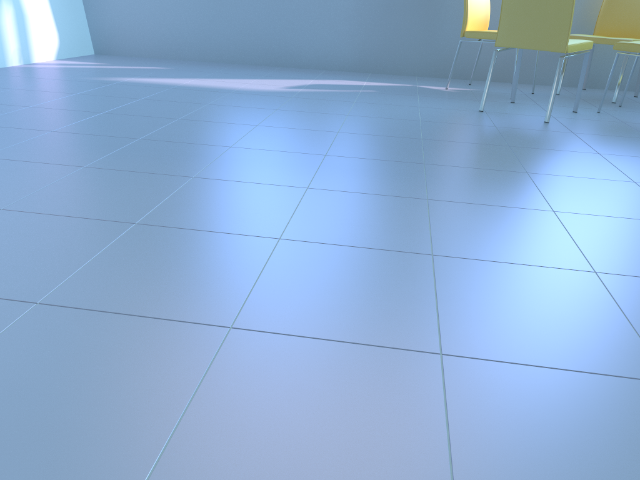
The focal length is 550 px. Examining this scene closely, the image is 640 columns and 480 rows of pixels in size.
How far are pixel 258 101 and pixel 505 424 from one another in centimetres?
245

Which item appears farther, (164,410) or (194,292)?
(194,292)

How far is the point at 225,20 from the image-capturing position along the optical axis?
4293 millimetres

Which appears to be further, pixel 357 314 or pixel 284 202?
pixel 284 202

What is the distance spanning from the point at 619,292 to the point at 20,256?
1233 millimetres

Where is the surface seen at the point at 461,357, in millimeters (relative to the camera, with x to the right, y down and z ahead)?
(229, 190, 898)

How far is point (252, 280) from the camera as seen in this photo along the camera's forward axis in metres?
1.10

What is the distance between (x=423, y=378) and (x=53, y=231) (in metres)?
0.91

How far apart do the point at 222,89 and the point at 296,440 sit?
9.22 ft

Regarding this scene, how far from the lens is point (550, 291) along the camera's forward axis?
112 centimetres

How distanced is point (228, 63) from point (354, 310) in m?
3.82

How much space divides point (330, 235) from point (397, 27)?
3.26 m

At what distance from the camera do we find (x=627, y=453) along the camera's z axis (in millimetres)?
718

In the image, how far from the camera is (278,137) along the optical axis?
221 cm

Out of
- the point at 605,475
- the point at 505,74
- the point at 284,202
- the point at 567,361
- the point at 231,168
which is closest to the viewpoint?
the point at 605,475

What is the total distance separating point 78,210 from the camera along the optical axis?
54.9 inches

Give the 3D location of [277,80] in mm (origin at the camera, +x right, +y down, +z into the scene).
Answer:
(-283, -1051, 3662)

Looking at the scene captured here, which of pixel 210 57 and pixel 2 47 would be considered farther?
pixel 210 57

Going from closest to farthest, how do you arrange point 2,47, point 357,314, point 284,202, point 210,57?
point 357,314
point 284,202
point 2,47
point 210,57

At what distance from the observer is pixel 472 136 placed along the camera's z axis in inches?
94.7

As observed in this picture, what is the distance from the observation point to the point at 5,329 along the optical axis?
906 millimetres

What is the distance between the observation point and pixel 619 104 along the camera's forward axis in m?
3.45

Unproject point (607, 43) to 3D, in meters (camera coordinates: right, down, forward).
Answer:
(1.78, -1.21, 3.43)
